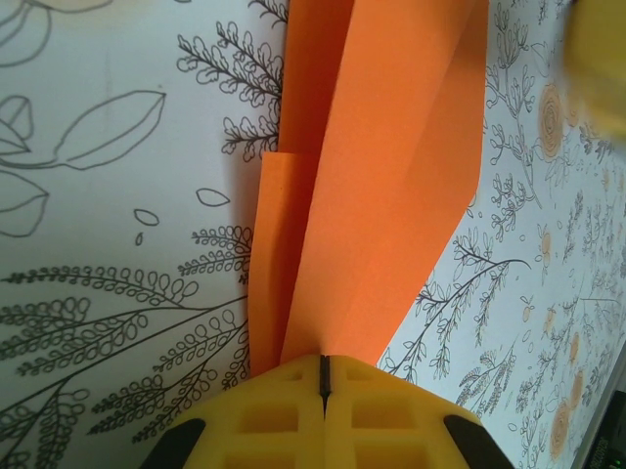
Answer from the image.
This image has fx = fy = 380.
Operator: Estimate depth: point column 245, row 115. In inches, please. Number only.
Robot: 3.1
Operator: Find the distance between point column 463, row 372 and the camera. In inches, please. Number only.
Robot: 6.0
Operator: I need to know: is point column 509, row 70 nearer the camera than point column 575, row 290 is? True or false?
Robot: True
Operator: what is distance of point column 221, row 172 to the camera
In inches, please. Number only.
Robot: 3.0
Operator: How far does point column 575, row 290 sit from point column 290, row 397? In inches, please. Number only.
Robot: 10.2
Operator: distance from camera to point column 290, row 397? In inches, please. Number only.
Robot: 2.8
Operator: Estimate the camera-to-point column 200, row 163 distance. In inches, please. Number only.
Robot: 2.9
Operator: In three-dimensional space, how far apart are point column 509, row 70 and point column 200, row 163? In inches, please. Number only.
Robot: 5.9
